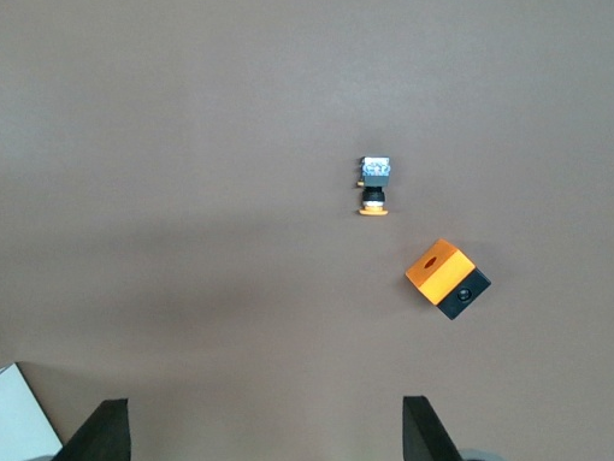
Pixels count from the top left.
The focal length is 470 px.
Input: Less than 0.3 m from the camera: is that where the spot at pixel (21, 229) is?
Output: Nope
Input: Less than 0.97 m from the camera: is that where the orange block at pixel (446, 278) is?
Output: Yep
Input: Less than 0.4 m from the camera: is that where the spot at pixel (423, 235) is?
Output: Nope
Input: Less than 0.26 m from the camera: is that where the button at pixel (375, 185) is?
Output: Nope
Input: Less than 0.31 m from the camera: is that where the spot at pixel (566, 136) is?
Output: Nope
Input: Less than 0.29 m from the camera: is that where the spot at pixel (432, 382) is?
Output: Nope
